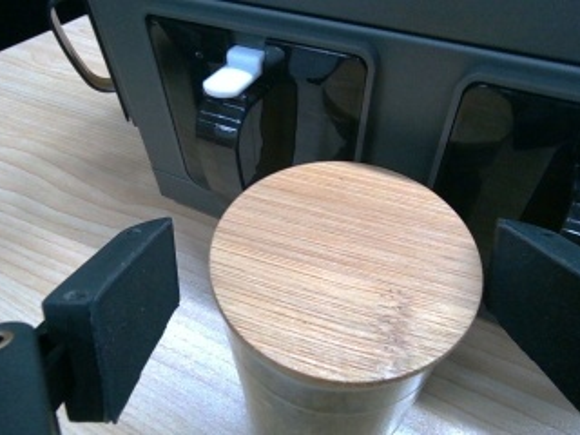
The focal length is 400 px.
Query: Straight-line distance, the surface at (356,156) to the white latch located at (232,71)?
Result: 0.047 meters
Query: Could you estimate how far the white latch located at (232,71) is from the camera?
Result: 0.118 meters, roughly.
Query: For my depth test, please say which of the surface at (174,383) and the jar located at (347,272) is the farther object.
Result: It would be the surface at (174,383).
Query: Is the surface at (241,75) less than 0.06 meters from the camera? Write 1 for yes and 0 for no.
Result: 0
Query: 0.2 meters: is the dark grey rack located at (403,109) farther than that from the camera? Write 1 for yes and 0 for no.
Result: 0
Query: what is distance between the jar located at (347,272) and the dark grey rack located at (403,109)
Result: roughly 0.053 meters
Query: Let me check the distance from the surface at (441,289) to the surface at (546,48).
Result: Just about 0.059 meters.
Query: What margin of depth does the surface at (356,156) have over the surface at (546,48)?
Result: Just about 0.042 meters.
